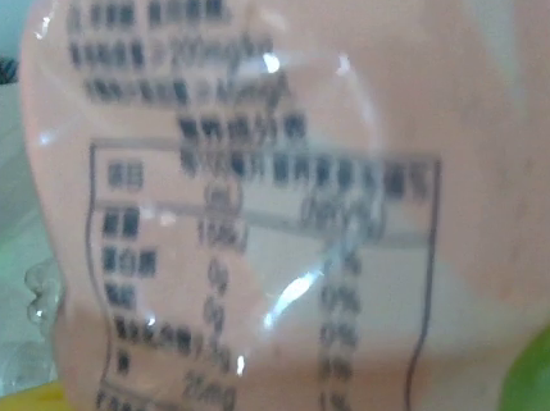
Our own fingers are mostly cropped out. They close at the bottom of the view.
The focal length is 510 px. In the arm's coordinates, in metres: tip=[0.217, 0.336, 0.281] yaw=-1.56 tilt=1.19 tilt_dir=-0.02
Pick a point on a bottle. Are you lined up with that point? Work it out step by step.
Bottle: at (309, 215)
Spot straight below the gripper: (311, 392)
Error right in the image ≈ -0.004 m
Error up in the image ≈ -0.001 m
Image right, in the arm's axes = (cos(yaw), sin(yaw)) = (cos(-1.56), sin(-1.56)) = (0.011, -1.000)
Image up, in the arm's axes = (-sin(yaw), cos(yaw)) = (1.000, 0.011)
Move = error right * image right + error up * image up = -0.004 * (0.011, -1.000) + (-0.001) * (1.000, 0.011) = (-0.001, 0.004) m
New position = tip + move = (0.217, 0.336) + (-0.001, 0.004) = (0.216, 0.340) m
Length of the move = sqrt((-0.001)^2 + 0.004^2) = 0.004 m
Lined up (within 0.02 m)? 0.004 < 0.02, so yes
